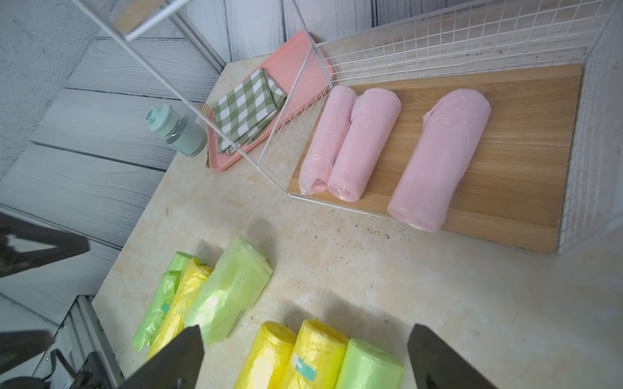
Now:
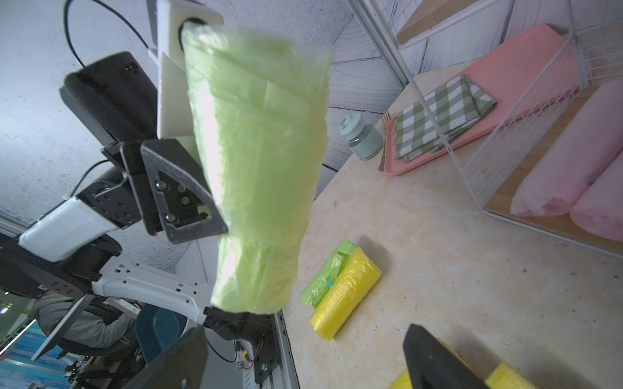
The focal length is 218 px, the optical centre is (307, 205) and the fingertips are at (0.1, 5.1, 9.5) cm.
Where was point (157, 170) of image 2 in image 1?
out of view
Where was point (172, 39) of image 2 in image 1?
out of view
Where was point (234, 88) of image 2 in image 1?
out of view
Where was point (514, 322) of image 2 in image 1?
[314, 280]
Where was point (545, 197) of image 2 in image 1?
[312, 178]
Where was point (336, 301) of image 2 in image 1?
[172, 328]
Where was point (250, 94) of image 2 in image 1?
out of view
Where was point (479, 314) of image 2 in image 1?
[294, 283]
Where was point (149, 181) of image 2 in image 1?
out of view
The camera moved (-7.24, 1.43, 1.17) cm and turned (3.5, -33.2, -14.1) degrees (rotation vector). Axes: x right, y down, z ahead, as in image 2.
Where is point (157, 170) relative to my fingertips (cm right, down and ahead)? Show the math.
Match in image 1: out of view, so can't triangulate
Depth ~ 13.5 cm
Right of the camera = (x - centre x) * depth / focal length = (157 - 307) * 13.5 / 218 = -9.3 cm
Down from the camera = (y - centre y) * depth / focal length = (170 - 205) * 13.5 / 218 = -2.2 cm
Offset = (right, down, depth) - fingertips = (-9.3, -2.2, 13.5) - (0.1, 5.1, 9.5) = (-9.4, -7.3, 4.0) cm
Would closing now pinch that exact spot? no
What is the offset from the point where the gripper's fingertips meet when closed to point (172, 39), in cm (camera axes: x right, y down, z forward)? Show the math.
Match in image 1: out of view, so can't triangulate
Depth ~ 11.4 cm
Right of the camera ~ -7.1 cm
Down from the camera ~ -8.1 cm
Offset = (right, down, depth) - fingertips = (-7.1, -8.1, 11.4) - (0.1, 5.1, 9.5) = (-7.2, -13.2, 1.9) cm
Would closing now pinch that exact spot? no
